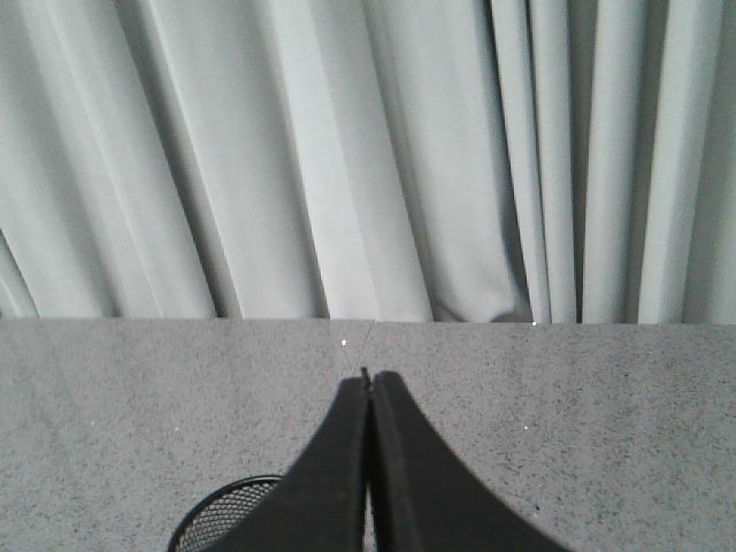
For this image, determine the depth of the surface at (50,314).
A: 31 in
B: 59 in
A: 31 in
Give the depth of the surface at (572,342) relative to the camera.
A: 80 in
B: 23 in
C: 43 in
B: 23 in
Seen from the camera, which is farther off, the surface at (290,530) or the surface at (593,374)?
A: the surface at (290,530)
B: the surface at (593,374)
B: the surface at (593,374)
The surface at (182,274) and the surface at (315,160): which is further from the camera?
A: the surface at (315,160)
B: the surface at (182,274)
B: the surface at (182,274)
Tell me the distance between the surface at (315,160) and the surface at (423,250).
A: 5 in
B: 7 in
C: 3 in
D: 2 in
B: 7 in
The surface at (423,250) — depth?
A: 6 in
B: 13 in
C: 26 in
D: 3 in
C: 26 in
